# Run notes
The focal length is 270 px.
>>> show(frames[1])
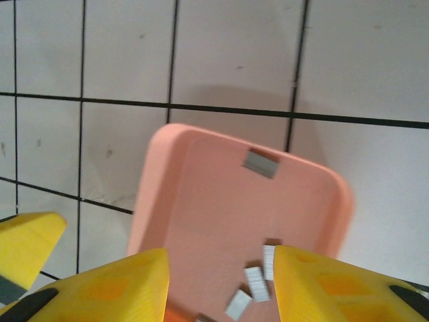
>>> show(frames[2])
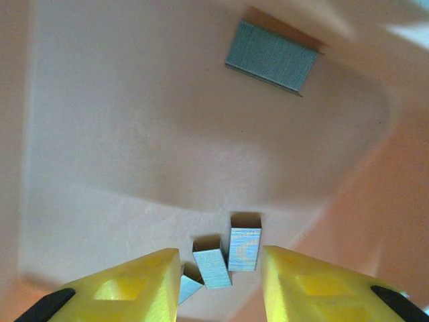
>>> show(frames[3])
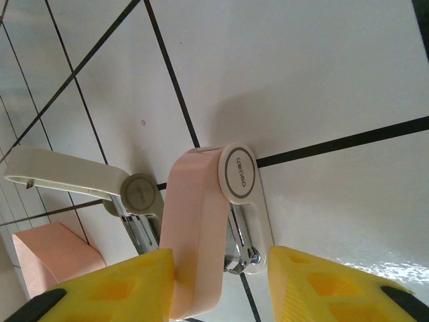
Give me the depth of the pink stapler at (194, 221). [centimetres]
9.5

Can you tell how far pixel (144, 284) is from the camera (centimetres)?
6.6

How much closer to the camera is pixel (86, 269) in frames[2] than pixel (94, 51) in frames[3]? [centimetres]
4.3

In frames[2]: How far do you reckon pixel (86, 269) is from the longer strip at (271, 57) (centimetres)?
13.0

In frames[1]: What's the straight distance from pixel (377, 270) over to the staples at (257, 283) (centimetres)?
8.3

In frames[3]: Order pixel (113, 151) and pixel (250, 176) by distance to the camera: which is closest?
pixel (250, 176)

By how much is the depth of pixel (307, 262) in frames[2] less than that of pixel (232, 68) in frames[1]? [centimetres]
12.3

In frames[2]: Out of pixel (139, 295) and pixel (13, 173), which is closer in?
pixel (139, 295)

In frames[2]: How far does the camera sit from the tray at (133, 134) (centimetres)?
9.3

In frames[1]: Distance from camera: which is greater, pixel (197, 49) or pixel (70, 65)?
pixel (70, 65)

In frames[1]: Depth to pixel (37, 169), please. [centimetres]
29.2

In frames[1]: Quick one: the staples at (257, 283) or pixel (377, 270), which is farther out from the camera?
staples at (257, 283)

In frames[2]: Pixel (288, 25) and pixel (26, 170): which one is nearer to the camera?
pixel (288, 25)

